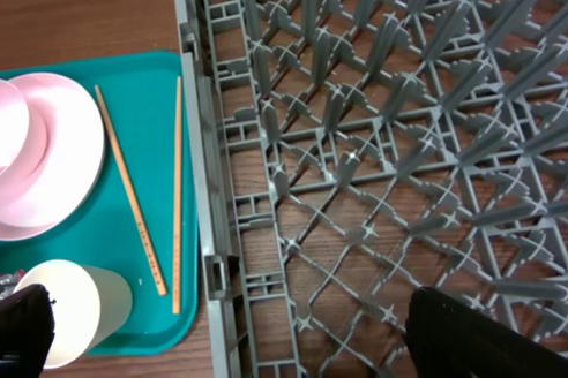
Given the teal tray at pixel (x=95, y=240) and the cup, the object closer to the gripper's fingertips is the cup.
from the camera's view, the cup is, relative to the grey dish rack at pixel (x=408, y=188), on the left.
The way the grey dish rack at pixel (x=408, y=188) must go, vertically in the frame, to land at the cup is down.
